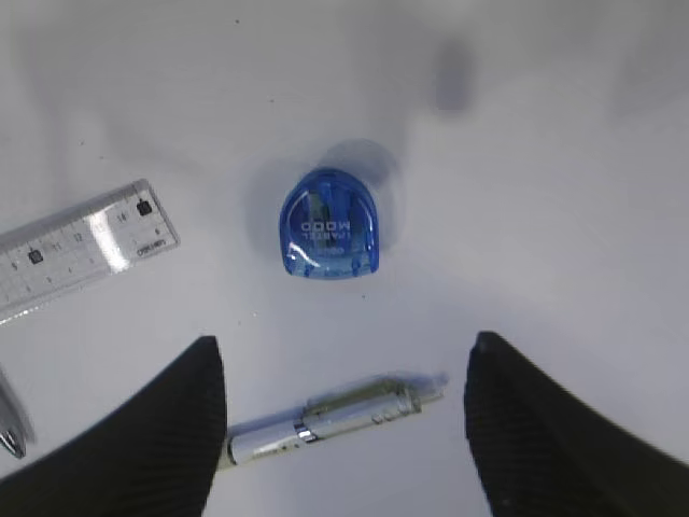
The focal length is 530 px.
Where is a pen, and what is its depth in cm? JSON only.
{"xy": [389, 399], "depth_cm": 21.9}
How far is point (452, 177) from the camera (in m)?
0.199
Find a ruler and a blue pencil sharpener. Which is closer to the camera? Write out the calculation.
Ruler: at (92, 241), depth ≈ 21.8 cm
Blue pencil sharpener: at (328, 220), depth ≈ 18.9 cm
Comparison: 18.9 < 21.8
Closer to the camera: blue pencil sharpener
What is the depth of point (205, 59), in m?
0.196
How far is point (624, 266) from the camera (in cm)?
20.2
